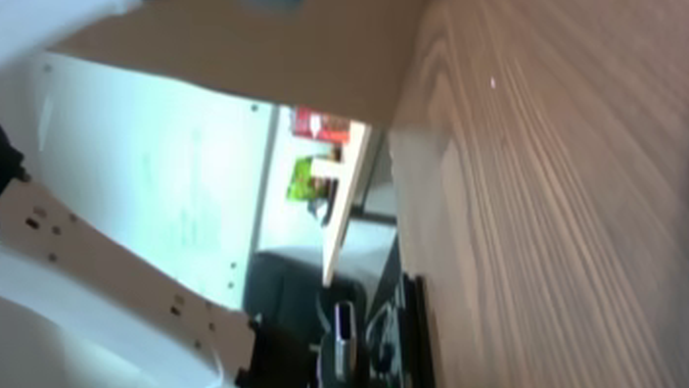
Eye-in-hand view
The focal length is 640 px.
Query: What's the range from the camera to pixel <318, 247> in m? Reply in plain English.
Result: About 2.705 m.
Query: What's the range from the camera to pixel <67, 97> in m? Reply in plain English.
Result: About 2.408 m.
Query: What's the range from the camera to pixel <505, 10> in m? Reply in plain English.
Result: About 0.469 m.
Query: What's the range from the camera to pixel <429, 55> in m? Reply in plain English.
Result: About 0.718 m.
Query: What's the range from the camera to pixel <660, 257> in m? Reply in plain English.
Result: About 0.232 m.
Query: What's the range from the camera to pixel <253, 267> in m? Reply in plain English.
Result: About 2.677 m.
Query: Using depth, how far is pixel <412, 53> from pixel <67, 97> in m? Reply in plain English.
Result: ~1.943 m
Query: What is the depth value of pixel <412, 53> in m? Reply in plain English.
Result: It's roughly 0.842 m from the lens.
